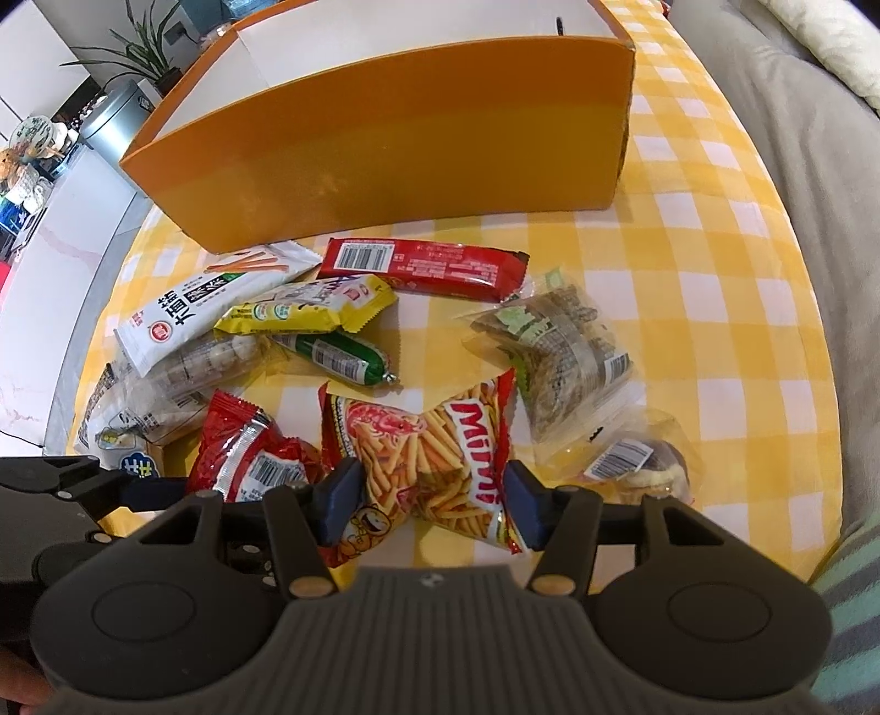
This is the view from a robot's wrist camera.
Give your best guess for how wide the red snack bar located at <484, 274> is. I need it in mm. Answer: 28 mm.
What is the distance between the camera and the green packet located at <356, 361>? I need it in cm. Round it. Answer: 19 cm.
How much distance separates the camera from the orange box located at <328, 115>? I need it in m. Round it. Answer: 0.16 m.
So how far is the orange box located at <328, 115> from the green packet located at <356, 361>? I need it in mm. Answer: 121 mm.
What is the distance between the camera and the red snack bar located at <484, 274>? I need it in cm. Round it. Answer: 20 cm.
